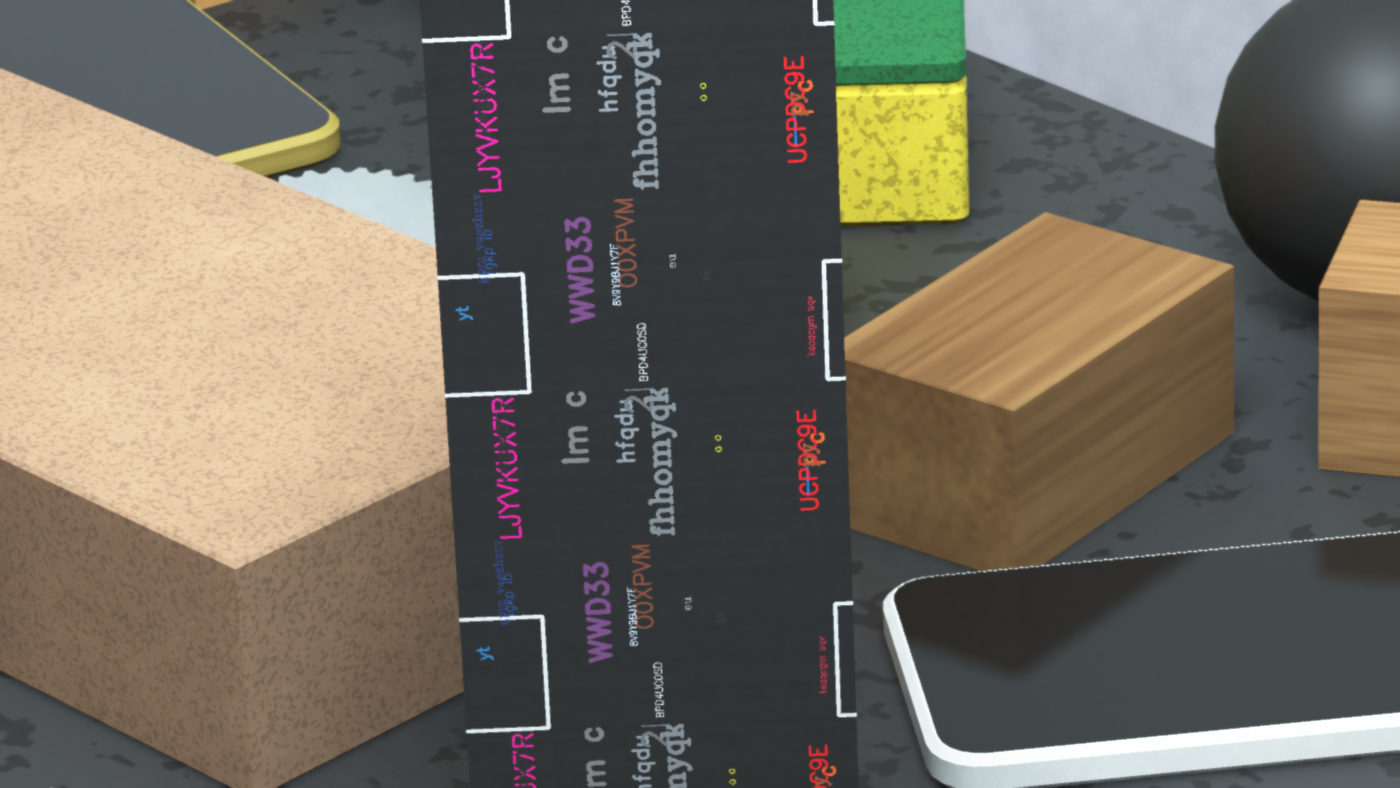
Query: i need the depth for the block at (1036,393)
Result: 47.8 inches
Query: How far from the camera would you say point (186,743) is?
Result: 46.1 inches
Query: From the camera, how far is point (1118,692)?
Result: 46.0 inches
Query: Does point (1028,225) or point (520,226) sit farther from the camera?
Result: point (1028,225)
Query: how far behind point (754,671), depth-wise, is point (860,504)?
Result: 6.5 inches
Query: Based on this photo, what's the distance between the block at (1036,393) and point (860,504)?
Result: 1.9 inches
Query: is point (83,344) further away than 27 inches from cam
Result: yes
